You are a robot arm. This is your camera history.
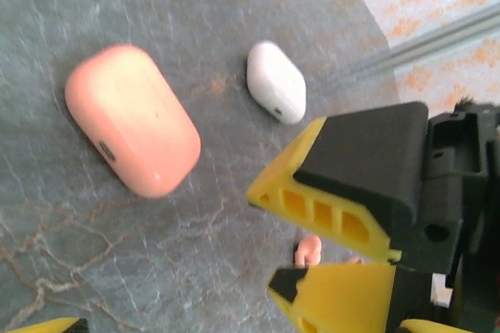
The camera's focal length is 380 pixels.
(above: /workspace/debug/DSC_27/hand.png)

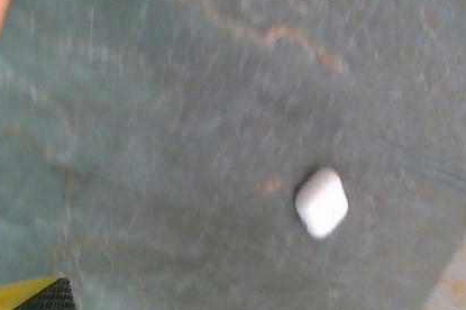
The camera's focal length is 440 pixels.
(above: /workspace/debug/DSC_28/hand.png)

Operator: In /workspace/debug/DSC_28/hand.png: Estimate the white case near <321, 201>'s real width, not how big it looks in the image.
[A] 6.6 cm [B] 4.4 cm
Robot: B
